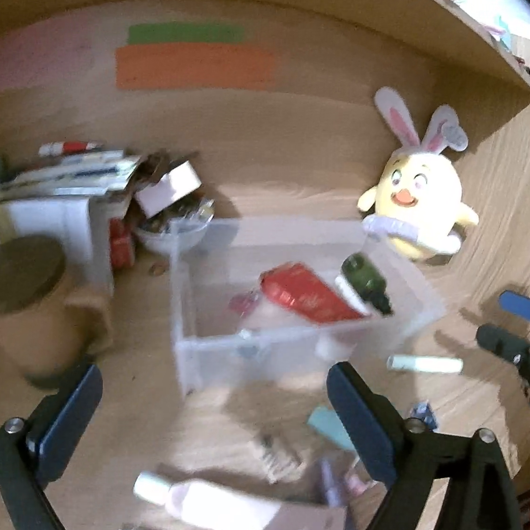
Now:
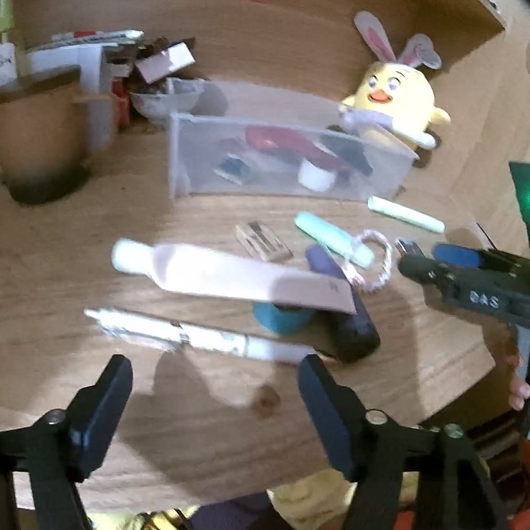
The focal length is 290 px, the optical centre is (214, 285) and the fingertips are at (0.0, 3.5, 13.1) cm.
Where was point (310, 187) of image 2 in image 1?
[326, 359]
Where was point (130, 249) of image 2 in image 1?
[150, 484]
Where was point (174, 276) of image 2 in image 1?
[190, 509]
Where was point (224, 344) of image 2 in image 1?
out of view
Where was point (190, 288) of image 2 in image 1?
[206, 524]
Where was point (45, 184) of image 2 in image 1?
[52, 378]
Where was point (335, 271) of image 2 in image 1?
[336, 490]
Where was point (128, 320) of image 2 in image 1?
out of view
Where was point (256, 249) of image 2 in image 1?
[267, 469]
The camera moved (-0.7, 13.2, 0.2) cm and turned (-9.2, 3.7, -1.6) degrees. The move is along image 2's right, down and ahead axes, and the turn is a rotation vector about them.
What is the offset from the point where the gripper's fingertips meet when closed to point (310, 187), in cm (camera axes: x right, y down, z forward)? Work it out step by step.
Same point in image 1: (326, 359)
Lens distortion: too large to triangulate
Estimated depth ≈ 26.2 cm
Right of the camera ≈ 9.4 cm
Down from the camera ≈ -9.6 cm
Offset = (right, down, depth) - fingertips = (9.4, -9.6, 26.2) - (0.0, 3.5, 13.1) = (9.4, -13.1, 13.1) cm
Would closing now pinch that exact spot? no
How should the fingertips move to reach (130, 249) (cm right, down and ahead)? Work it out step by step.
Same point in image 1: (150, 484)
Lens distortion: too large to triangulate
Estimated depth ≈ 17.3 cm
Right of the camera ≈ -5.2 cm
Down from the camera ≈ -2.2 cm
Offset = (right, down, depth) - fingertips = (-5.2, -2.2, 17.3) - (0.0, 3.5, 13.1) = (-5.2, -5.7, 4.2) cm
Would closing now pinch that exact spot? no
